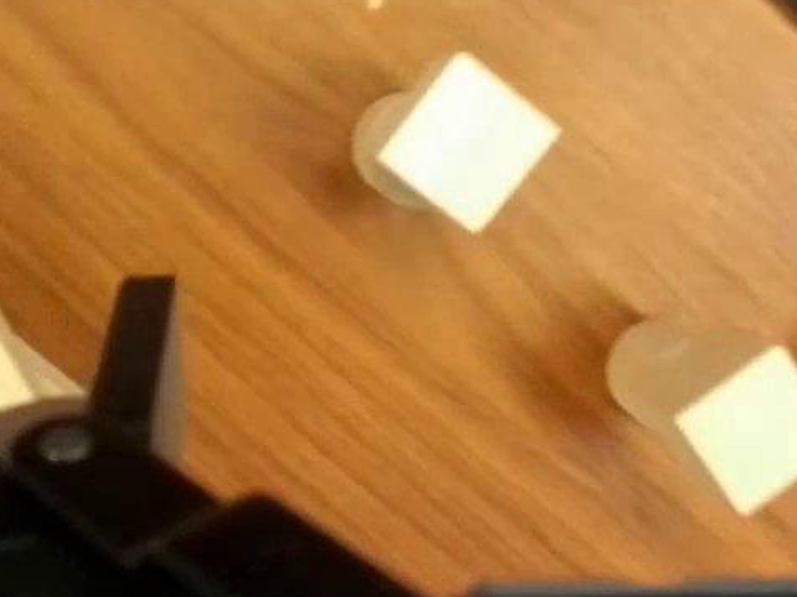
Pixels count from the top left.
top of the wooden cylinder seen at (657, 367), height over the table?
5.4 centimeters
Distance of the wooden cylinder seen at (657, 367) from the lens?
30.9 centimeters
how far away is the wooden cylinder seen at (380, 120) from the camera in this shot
30.4 centimeters
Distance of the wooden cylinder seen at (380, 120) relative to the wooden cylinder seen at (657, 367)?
9.4 centimeters
